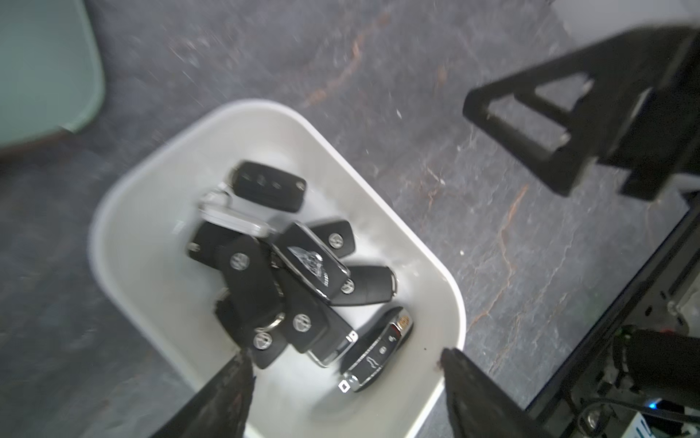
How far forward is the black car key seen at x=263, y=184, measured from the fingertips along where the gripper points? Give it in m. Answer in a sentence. Depth-wise, along the approach, the black car key seen at x=263, y=184 lies in front of the fingers by 0.149m.
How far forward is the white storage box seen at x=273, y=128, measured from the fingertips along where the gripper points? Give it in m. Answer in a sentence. Depth-wise, along the approach, the white storage box seen at x=273, y=128 lies in front of the fingers by 0.157m.
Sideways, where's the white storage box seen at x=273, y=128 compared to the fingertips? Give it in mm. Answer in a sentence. Taken left-right from the claw, the white storage box seen at x=273, y=128 is located 62mm to the left.
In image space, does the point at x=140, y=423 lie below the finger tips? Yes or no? Yes.
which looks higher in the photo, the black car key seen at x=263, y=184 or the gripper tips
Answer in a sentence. The black car key seen at x=263, y=184 is higher in the photo.
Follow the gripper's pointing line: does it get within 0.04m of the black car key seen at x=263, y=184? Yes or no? No.
